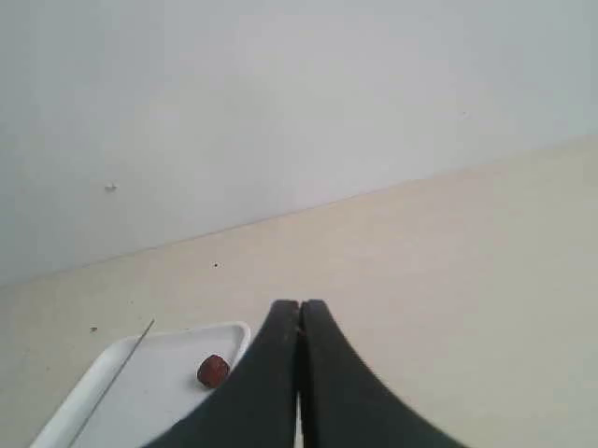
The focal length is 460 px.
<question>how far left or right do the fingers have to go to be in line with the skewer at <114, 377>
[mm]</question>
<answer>189 mm left</answer>
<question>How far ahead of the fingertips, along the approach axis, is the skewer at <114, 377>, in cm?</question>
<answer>About 29.6 cm</answer>
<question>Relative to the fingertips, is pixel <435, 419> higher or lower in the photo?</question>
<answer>Lower</answer>
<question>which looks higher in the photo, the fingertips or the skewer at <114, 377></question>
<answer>The fingertips</answer>
